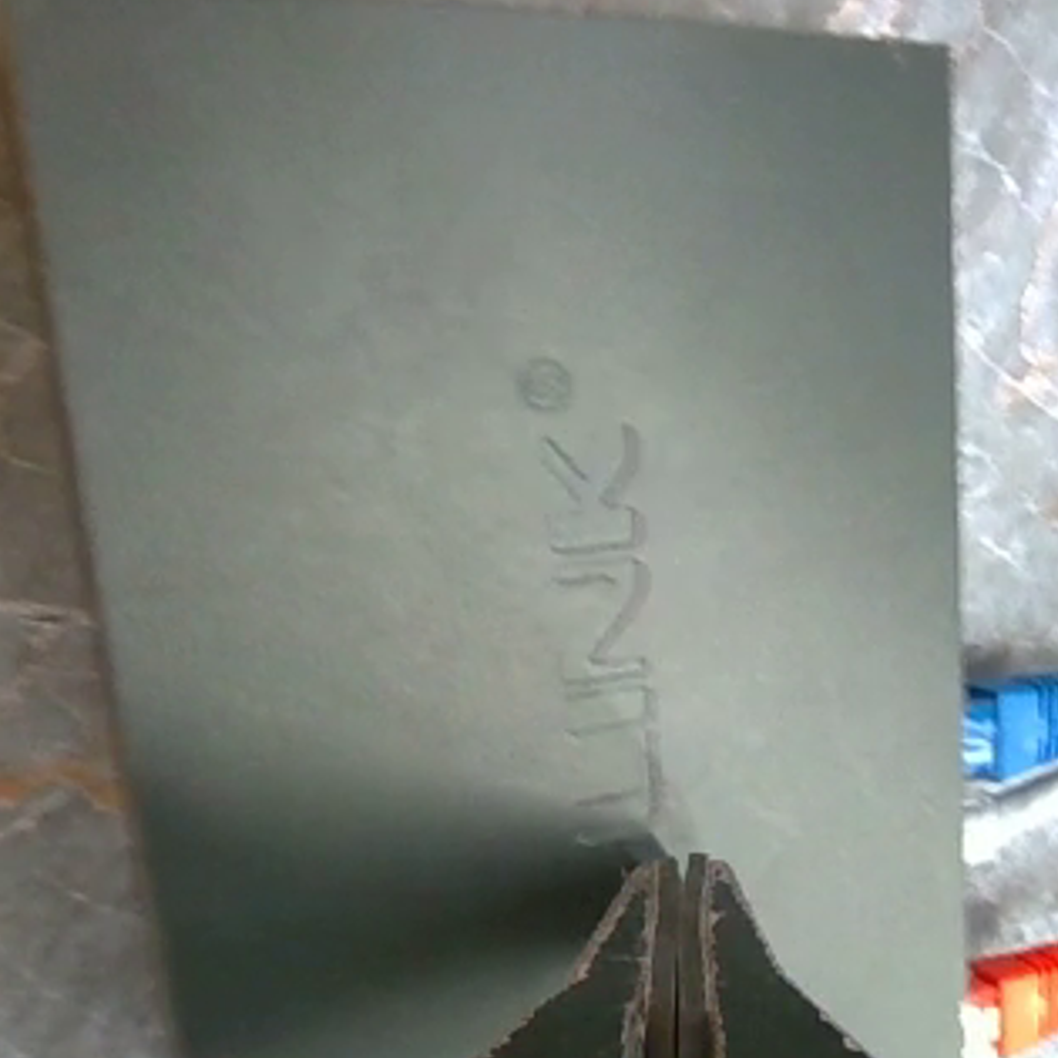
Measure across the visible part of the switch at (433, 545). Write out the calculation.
Real size ≈ 9.7 cm
Edges: (89, 545), (955, 545)
Size in pixels = 955 - 89 = 866 px
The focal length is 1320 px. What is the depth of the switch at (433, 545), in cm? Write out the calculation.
Distance from the camera = focal length × real size / size in pixels = 1320 × 9.7 / 866 = 14.8 cm
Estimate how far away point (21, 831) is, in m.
0.143
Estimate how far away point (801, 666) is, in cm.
15.6
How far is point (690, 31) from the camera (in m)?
0.136
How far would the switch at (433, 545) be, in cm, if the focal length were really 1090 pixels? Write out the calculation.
Distance from the camera = focal length × real size / size in pixels = 1090 × 9.7 / 866 = 12.2 cm
